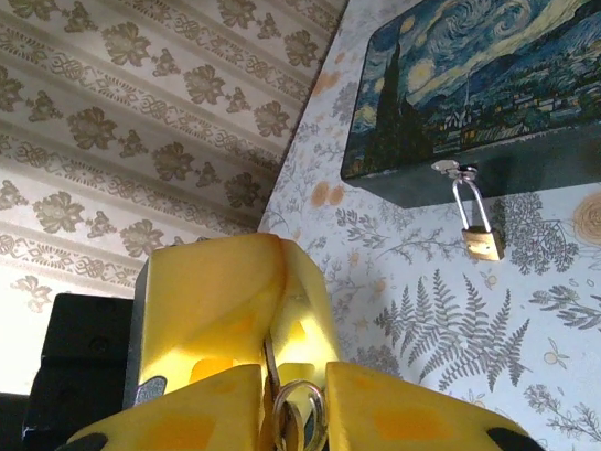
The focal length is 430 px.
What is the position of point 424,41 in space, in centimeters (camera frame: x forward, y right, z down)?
(38.7, 11.1, -16.6)

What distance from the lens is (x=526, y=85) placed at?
284mm

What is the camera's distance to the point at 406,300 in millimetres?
422

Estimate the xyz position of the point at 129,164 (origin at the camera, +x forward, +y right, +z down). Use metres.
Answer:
(0.694, -0.280, -0.099)

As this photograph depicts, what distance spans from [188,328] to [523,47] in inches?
12.07

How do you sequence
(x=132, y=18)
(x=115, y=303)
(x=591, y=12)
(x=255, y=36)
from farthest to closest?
(x=255, y=36) > (x=132, y=18) > (x=591, y=12) > (x=115, y=303)

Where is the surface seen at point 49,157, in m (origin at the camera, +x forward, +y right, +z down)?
(0.637, -0.382, -0.104)

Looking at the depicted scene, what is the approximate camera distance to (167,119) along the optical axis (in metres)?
0.708

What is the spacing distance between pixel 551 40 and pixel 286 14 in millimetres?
583

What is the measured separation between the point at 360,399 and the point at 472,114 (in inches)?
11.42

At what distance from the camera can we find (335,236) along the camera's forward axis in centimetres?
54.8

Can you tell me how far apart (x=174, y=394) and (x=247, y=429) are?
0.018 metres

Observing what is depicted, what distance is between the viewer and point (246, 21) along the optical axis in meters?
0.735

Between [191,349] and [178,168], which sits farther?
[178,168]

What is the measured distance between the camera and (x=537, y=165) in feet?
0.999

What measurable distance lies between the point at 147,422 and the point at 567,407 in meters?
0.306

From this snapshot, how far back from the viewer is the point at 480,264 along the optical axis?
369 mm

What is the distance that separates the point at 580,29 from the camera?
0.264 meters

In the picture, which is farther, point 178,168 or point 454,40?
point 178,168

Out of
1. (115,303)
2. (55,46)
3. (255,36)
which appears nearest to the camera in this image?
(115,303)

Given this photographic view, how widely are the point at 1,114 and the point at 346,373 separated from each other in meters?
0.702

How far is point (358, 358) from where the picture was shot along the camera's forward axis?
449 millimetres

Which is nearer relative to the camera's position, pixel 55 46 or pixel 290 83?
pixel 55 46
